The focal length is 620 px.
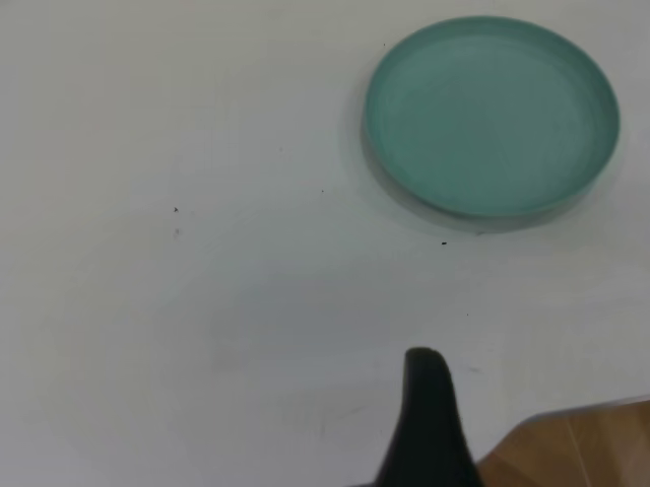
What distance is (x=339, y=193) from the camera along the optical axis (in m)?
0.494

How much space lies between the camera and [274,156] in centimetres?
51.4

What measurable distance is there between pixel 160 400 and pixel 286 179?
19.5 cm

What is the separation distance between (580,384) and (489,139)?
20.4 centimetres

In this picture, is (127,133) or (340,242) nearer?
(340,242)

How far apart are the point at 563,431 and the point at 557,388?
28mm

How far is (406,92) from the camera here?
1.740ft

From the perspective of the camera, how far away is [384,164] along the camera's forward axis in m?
0.489

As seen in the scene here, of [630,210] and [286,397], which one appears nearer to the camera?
[286,397]

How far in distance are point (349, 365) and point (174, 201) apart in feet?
0.644

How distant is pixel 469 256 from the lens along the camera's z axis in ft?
1.514

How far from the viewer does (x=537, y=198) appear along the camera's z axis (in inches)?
18.75

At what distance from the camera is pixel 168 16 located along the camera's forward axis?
59.4 centimetres

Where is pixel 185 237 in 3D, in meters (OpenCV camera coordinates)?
(-0.114, -0.010, 0.484)

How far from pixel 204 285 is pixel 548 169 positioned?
28.0 centimetres

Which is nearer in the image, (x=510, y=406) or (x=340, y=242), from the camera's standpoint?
(x=510, y=406)

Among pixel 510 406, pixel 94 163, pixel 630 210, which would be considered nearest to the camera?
pixel 510 406

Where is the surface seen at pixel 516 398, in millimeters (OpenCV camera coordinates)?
(122, 98, 414)

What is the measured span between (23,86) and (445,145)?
37.8 centimetres

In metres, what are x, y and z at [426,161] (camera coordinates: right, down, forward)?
(0.076, -0.072, 0.500)

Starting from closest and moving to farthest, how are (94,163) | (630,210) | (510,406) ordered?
(510,406)
(630,210)
(94,163)

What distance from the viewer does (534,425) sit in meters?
0.406

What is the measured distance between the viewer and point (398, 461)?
87 mm
